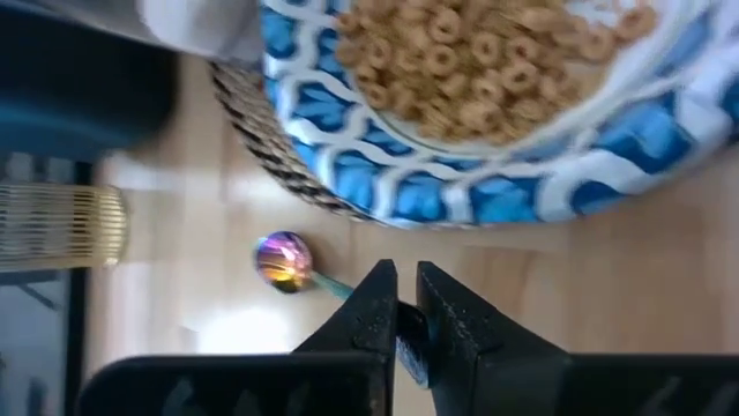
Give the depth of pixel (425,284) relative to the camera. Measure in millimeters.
88

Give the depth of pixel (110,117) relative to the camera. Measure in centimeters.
26.6

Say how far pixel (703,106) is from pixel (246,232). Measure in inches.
9.0

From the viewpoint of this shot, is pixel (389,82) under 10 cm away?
Nope.

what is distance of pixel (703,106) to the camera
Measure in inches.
3.2

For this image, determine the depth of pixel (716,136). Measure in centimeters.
8.1

